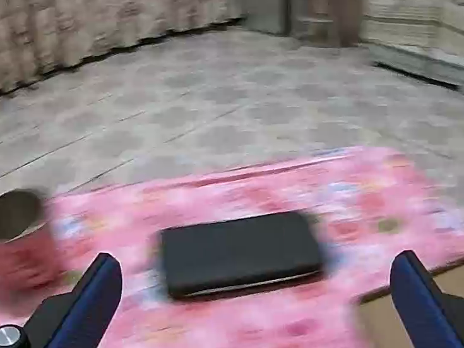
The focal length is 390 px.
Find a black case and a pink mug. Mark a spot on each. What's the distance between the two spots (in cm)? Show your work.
Black case: at (266, 250), depth ≈ 34.1 cm
Pink mug: at (6, 242), depth ≈ 26.3 cm
Offset in the image plane ≈ 21.0 cm
Depth offset = 34.1 − 26.3 = 7.8 cm
Distance = √(offset in the image plane² + depth offset²) = √(21.0² + 7.8²) = 22.4 cm
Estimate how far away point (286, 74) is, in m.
2.10
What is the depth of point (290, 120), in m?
1.62
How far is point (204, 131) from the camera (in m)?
1.55
